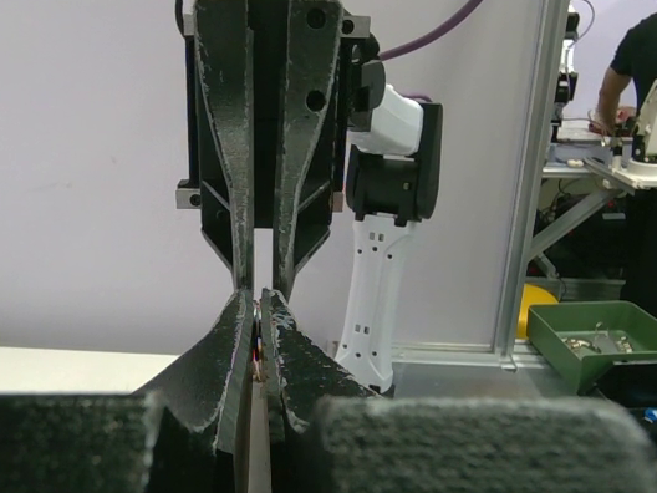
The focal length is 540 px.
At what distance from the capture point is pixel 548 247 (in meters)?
2.518

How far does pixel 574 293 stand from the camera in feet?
7.757

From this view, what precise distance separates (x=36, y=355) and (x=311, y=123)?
88.7cm

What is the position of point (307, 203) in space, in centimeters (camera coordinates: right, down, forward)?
(-1.0, -1.8, 23.2)

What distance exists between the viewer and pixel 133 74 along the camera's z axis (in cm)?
77.2

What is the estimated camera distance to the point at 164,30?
749 mm

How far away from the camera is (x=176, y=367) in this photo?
3.53 inches

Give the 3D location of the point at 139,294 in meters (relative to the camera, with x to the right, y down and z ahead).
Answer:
(-0.329, 0.084, 0.911)

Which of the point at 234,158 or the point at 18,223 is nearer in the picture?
the point at 234,158

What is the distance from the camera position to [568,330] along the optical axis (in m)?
1.009

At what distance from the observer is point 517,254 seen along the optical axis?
87.4 cm

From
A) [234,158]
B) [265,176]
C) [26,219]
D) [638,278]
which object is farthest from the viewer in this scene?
[638,278]

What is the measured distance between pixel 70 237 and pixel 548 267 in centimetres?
211.5

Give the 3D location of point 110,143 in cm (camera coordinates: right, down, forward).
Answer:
(-34.4, -16.1, 81.1)

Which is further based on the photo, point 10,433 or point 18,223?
point 18,223

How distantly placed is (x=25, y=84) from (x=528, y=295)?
1636 millimetres

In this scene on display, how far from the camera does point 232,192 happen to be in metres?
0.192

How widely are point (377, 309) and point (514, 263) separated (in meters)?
0.377

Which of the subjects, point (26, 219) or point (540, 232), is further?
point (540, 232)

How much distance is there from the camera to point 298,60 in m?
0.208

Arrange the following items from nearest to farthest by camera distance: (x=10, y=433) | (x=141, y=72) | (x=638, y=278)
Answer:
(x=10, y=433) → (x=141, y=72) → (x=638, y=278)

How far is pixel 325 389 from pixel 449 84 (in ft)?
2.488

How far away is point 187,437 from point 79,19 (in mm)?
853
